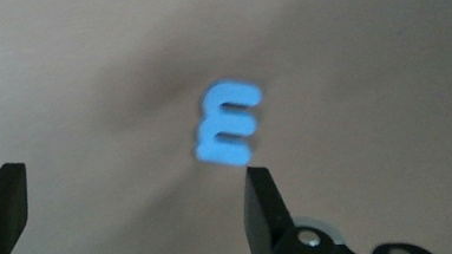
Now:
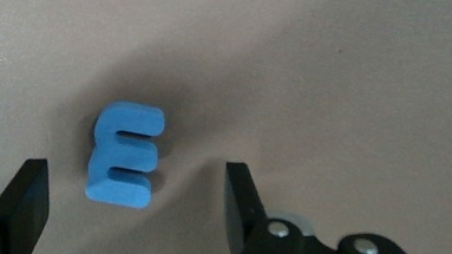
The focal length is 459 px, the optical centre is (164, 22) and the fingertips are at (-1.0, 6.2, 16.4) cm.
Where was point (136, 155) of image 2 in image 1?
[237, 122]
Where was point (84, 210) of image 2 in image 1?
[190, 171]
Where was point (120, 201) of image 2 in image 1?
[225, 160]
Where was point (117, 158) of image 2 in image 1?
[222, 125]
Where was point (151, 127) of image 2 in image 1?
[249, 99]
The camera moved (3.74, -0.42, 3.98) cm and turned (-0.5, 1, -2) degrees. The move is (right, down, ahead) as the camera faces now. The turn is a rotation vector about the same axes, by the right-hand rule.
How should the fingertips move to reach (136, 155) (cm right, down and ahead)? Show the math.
Same point in image 1: (237, 122)
Lens distortion: small
Corrected for the turn = (237, 122) rotated by (0.5, -1, 2) degrees = (225, 120)
Parallax in x = 225 − 136 = 89 px
Pixels from centre = 225 − 164 = 61 px
Depth = (focal length × move right − pixels from centre × move ahead) ÷ parallax = (459 × 3.74 − 61 × 3.98) ÷ 89 = (1716.66 − 242.78) ÷ 89 = 1473.88 ÷ 89 = 16.6 cm
Right of the camera = (x − centre x) × depth ÷ focal length = (136 − 164) × 16.6 ÷ 459 = -1.0 cm
Down from the camera = (y − centre y) × depth ÷ focal length = (155 − 22) × 16.6 ÷ 459 = 4.8 cm
From the fingertips = (right, down, depth) − fingertips = (-1.0, 4.8, 16.6) − (-1.0, 6.2, 16.4) = (0.0, -1.4, 0.2) cm
Is that point where the fingertips would close? maybe
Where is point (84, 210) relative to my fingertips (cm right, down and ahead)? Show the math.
Same point in image 1: (190, 171)
Lens distortion: small
Corrected for the turn = (190, 171) rotated by (0.5, -1, 2) degrees = (177, 167)
Parallax in x = 177 − 84 = 93 px
Pixels from centre = 177 − 164 = 13 px
Depth = (focal length × move right − pixels from centre × move ahead) ÷ parallax = (459 × 3.74 − 13 × 3.98) ÷ 93 = (1716.66 − 51.74) ÷ 93 = 1664.92 ÷ 93 = 17.9 cm
Right of the camera = (x − centre x) × depth ÷ focal length = (84 − 164) × 17.9 ÷ 459 = -3.1 cm
Down from the camera = (y − centre y) × depth ÷ focal length = (210 − 22) × 17.9 ÷ 459 = 7.3 cm
From the fingertips = (right, down, depth) − fingertips = (-3.1, 7.3, 17.9) − (-1.0, 6.2, 16.4) = (-2.1, 1.1, 1.5) cm
Is that point where the fingertips would close? maybe
